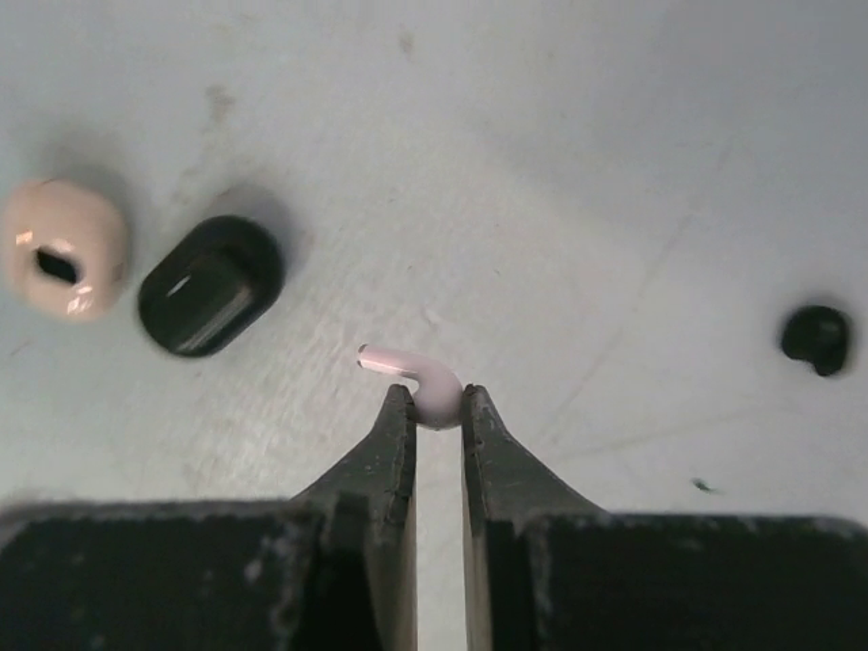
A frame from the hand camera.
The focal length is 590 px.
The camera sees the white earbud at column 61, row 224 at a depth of 212 mm.
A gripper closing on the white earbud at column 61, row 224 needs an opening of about 44 mm.
